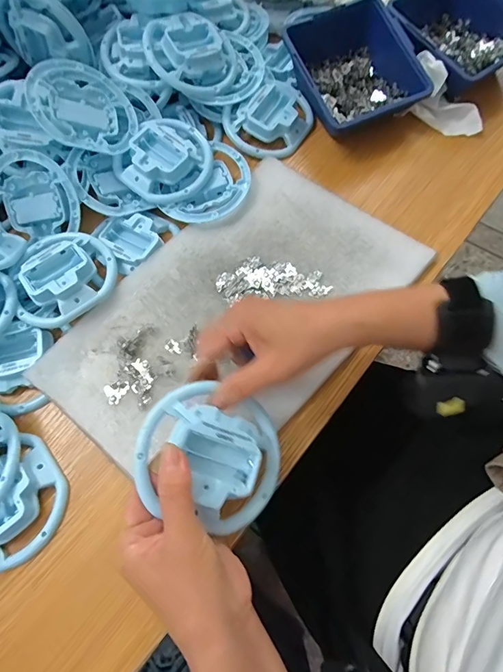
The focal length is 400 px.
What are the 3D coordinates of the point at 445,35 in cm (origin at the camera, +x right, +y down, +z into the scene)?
(23.4, -36.0, 48.7)

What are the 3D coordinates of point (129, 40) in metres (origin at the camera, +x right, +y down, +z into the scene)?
(-0.133, -0.321, 0.440)

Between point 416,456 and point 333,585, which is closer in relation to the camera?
point 333,585

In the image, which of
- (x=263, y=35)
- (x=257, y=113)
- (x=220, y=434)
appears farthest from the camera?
(x=263, y=35)

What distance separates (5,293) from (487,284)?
0.404m

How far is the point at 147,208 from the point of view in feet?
1.400

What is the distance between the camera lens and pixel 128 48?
0.437 meters

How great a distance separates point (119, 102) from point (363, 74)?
0.918 ft

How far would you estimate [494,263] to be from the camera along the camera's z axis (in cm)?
117.0

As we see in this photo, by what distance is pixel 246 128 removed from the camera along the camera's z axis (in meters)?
0.457

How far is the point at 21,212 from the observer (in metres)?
0.426

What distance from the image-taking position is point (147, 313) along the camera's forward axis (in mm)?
387

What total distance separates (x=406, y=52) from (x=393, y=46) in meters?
0.018

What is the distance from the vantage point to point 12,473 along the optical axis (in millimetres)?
325

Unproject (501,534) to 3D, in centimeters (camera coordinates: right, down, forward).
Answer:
(16.7, 13.2, 27.0)

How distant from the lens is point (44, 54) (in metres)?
0.437

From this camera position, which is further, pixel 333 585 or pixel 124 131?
pixel 124 131

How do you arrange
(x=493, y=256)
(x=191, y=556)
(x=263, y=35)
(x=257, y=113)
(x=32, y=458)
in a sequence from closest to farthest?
(x=191, y=556) → (x=32, y=458) → (x=257, y=113) → (x=263, y=35) → (x=493, y=256)

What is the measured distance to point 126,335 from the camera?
0.381 meters

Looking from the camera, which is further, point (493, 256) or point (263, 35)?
point (493, 256)

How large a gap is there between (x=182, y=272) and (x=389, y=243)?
0.206 m

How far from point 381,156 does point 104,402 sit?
39.3 cm

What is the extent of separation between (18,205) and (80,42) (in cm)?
18.5
